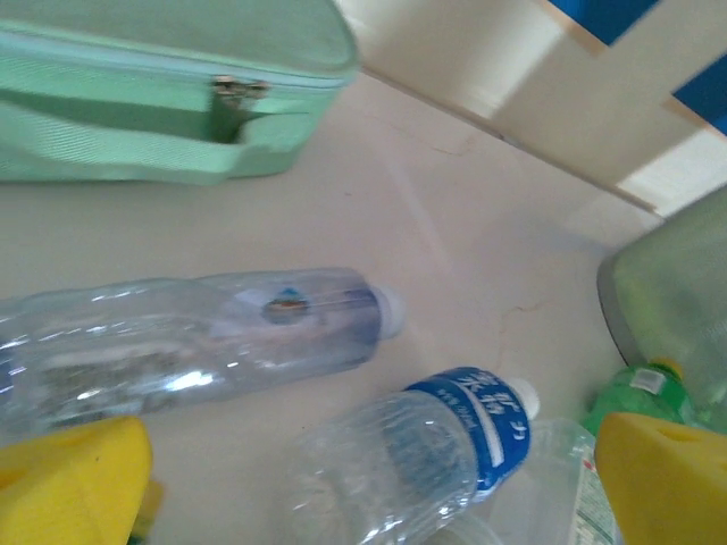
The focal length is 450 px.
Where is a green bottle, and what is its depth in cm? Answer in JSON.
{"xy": [650, 388], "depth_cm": 32.5}
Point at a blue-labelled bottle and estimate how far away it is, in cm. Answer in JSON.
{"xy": [384, 474], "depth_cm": 17.3}
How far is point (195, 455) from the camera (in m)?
0.20
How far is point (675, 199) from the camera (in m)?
0.71
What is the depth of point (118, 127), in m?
0.20
